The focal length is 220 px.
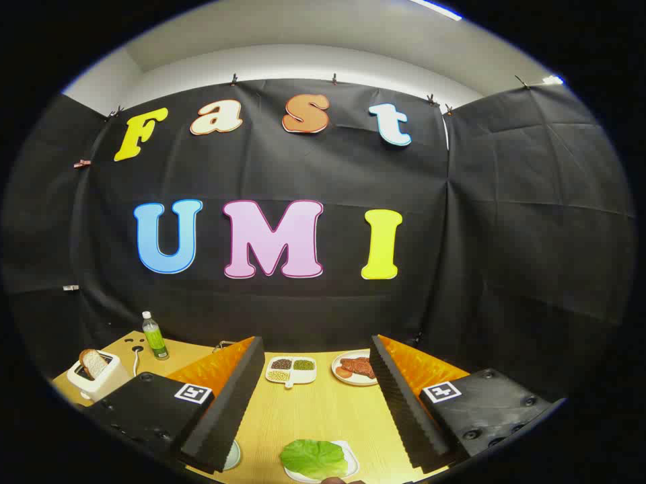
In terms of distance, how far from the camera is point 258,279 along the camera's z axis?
0.765 metres

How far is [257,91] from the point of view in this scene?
0.732 meters

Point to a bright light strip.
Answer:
[436, 8]

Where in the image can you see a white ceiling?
[315, 27]

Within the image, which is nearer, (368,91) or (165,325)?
(165,325)

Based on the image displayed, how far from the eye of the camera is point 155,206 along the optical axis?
693 millimetres

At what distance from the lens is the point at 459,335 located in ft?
2.387

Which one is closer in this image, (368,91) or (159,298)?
(159,298)

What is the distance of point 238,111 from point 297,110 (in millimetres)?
253

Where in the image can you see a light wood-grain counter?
[315,417]

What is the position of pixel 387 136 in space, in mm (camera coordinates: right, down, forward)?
(277, -527, 829)

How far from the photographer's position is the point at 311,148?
0.785 m

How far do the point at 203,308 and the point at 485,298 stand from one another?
3.626 ft

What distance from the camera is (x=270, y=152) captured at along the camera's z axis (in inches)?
29.94

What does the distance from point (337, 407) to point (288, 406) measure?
130mm

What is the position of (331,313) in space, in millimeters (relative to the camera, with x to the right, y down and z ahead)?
(33, 315, 807)

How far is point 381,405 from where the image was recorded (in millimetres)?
407

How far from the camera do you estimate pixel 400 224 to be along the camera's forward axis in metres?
0.847

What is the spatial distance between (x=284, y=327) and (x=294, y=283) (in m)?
0.206

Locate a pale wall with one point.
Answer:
(302,64)
